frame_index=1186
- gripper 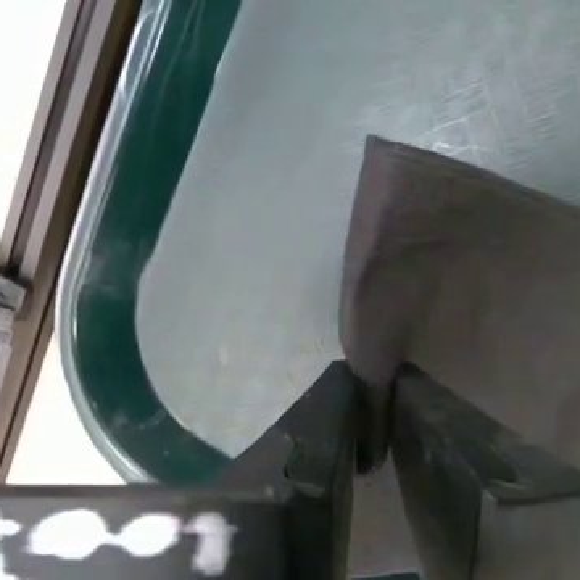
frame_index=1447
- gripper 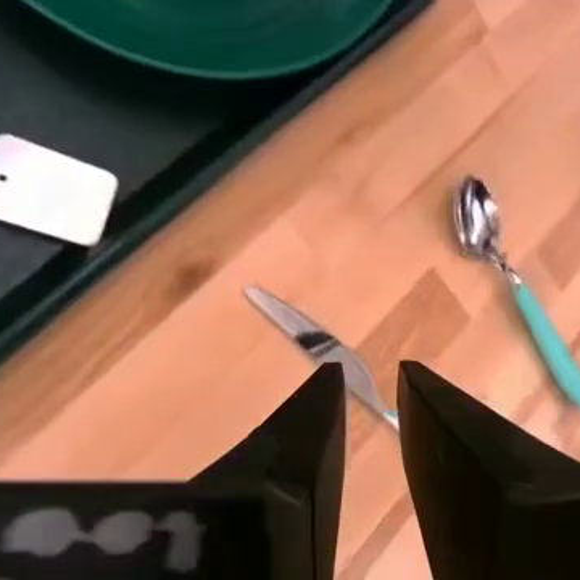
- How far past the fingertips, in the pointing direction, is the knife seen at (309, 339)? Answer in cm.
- The knife seen at (309, 339) is 17.4 cm ahead.
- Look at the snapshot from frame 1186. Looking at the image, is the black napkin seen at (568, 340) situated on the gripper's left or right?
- Pretty sure it's right.
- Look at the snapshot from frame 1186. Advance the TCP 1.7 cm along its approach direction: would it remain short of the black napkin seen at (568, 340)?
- yes
